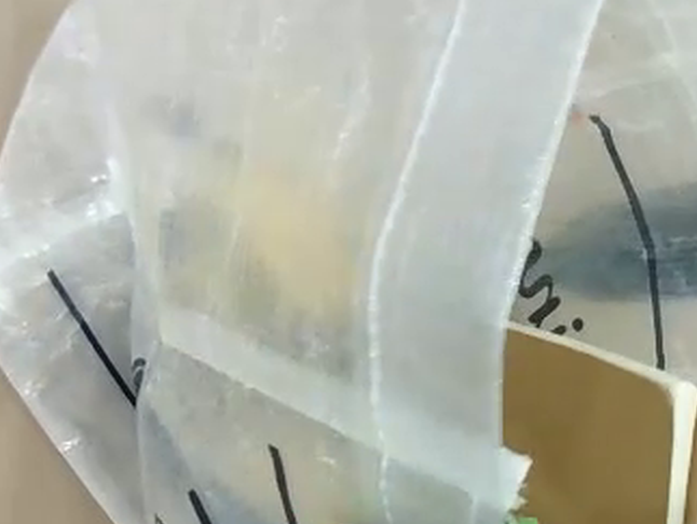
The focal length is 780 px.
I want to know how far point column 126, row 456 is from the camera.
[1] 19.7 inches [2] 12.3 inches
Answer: 2
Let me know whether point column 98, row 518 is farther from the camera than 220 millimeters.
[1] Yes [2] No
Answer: 1
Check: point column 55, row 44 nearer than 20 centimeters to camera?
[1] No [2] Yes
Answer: 1
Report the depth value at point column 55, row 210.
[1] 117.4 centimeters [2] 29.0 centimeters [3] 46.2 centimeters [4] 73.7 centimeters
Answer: 2
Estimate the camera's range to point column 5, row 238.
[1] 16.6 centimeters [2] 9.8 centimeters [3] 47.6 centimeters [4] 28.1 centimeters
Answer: 4
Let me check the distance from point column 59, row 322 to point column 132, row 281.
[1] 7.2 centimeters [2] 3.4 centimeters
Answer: 2
